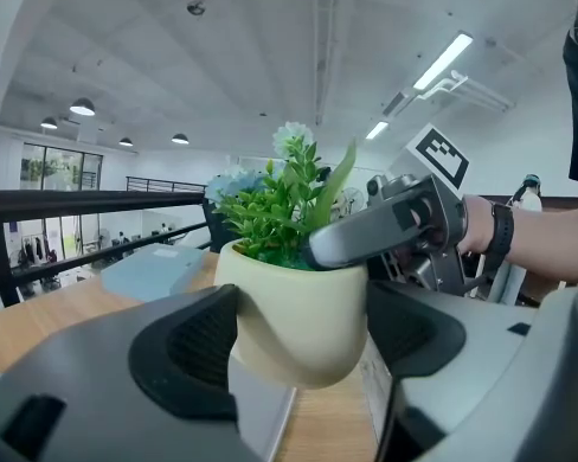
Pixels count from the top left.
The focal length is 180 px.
**From point 265,142, how far is the pot @ 294,308?
A. 2.1 metres B. 6.2 metres C. 3.6 metres D. 10.6 metres**
B

**Does the pot @ 294,308 or point 238,159 sit farther from the camera?
A. the pot @ 294,308 B. point 238,159**
B

**Say the depth of point 265,142.
A. 9.9 metres B. 5.4 metres**
B

